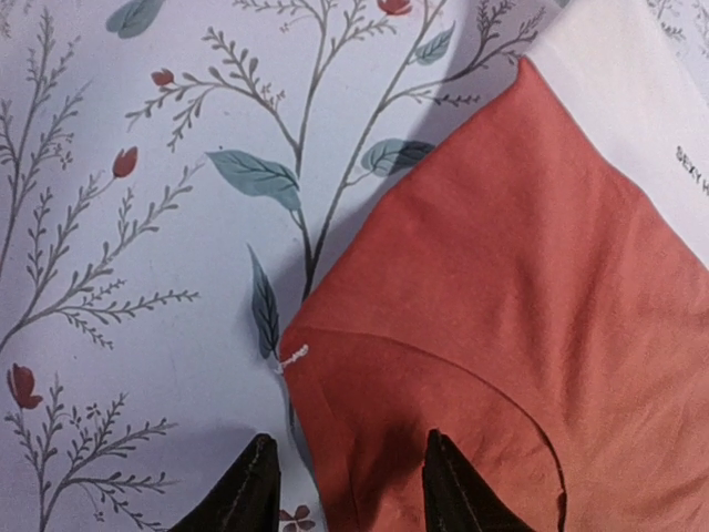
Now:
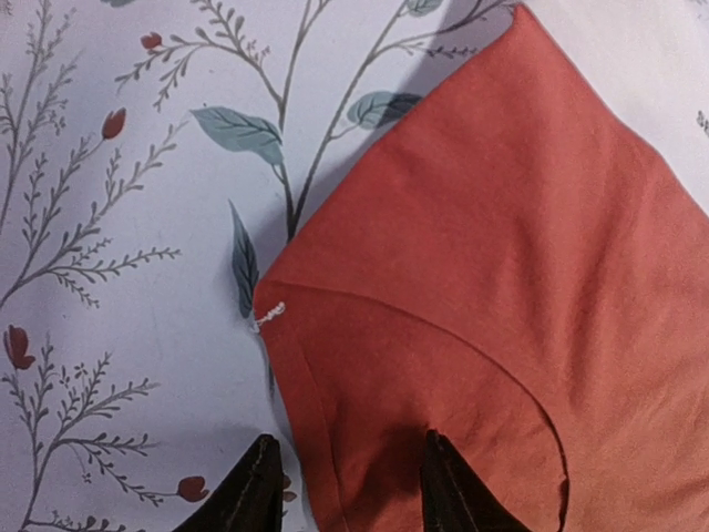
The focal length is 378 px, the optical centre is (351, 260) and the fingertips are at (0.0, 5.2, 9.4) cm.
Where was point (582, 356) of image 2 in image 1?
[575, 380]
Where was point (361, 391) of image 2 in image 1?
[377, 423]
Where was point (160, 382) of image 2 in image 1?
[178, 422]
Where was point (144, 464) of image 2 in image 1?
[161, 502]
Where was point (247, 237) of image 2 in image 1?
[267, 281]
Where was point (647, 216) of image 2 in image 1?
[631, 249]
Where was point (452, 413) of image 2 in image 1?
[460, 439]
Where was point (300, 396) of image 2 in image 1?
[321, 431]
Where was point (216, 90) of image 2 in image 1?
[232, 133]
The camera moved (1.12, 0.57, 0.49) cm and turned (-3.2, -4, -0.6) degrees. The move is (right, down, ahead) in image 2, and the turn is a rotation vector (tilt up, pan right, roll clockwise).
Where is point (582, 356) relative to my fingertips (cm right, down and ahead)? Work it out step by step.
In image 1: (575, 380)
Lens distortion: too large to triangulate
Depth by eye ≈ 9.9 cm
Right of the camera ≈ 7.1 cm
Down from the camera ≈ 3.0 cm
From the fingertips = (right, down, depth) − fingertips = (7.1, 3.0, 9.9) − (0.0, 5.2, 9.4) = (7.1, -2.2, 0.5) cm
Would the fingertips close on that exact spot? no
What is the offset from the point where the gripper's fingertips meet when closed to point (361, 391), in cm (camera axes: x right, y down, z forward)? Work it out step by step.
In image 1: (377, 423)
Lens distortion: small
Corrected for the turn = (377, 423) rotated by (3.2, 4, 0.6) degrees = (401, 400)
Disparity in x = 401 − 361 = 40 px
Pixels from centre = 401 − 351 = 50 px
Depth = (focal length × move right − pixels from centre × move ahead) / disparity = (378 × 1.12 − 50 × 0.49) / 40 = (423.36 − 24.5) / 40 = 398.86 / 40 = 10.0 cm
Right of the camera ≈ 0.3 cm
Down from the camera ≈ 3.6 cm
From the fingertips = (right, down, depth) − fingertips = (0.3, 3.6, 10.0) − (0.0, 5.2, 9.4) = (0.3, -1.6, 0.6) cm
Would the fingertips close on that exact spot? maybe
